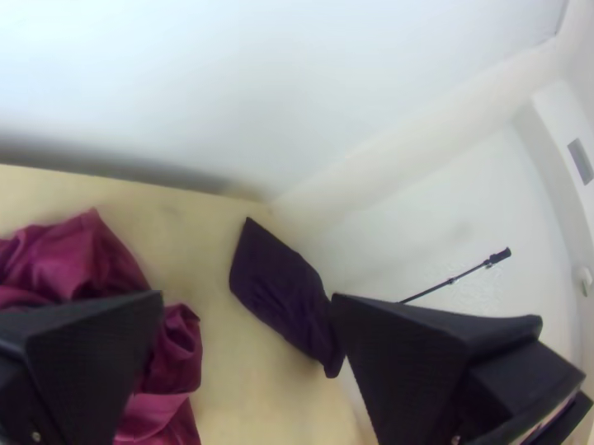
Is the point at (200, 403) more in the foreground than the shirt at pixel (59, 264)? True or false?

false

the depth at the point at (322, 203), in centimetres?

approximately 123.4 centimetres

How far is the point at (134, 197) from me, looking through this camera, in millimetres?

approximately 322 millimetres

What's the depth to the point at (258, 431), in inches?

approximately 12.2 inches

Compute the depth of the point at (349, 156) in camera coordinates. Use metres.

approximately 0.874 metres

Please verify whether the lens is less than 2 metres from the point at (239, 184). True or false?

true

